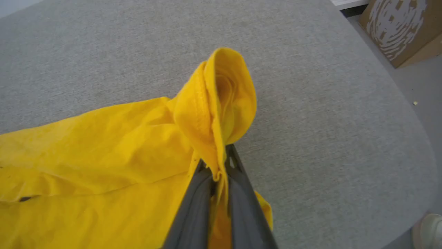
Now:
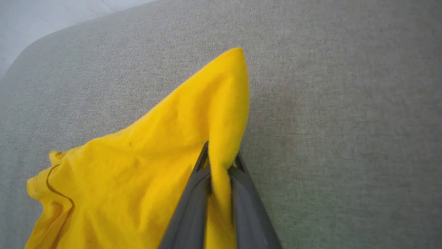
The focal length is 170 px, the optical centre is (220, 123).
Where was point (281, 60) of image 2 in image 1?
[56, 48]
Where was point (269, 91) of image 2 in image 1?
[43, 72]
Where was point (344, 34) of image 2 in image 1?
[100, 21]
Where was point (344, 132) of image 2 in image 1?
[85, 85]
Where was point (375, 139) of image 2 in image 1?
[103, 83]
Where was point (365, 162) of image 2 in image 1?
[95, 99]
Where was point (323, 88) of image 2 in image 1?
[77, 60]
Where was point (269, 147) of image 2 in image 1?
[38, 111]
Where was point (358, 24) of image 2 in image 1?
[111, 12]
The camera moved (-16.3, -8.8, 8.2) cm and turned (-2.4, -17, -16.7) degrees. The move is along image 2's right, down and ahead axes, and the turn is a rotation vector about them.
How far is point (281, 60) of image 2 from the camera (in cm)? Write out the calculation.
Match in image 1: (56, 48)
Lens distortion: too large to triangulate
Depth by eye ≈ 16.5 cm
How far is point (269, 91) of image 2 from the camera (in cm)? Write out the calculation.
Match in image 1: (43, 72)
Lens distortion: too large to triangulate
Depth by eye ≈ 15.6 cm
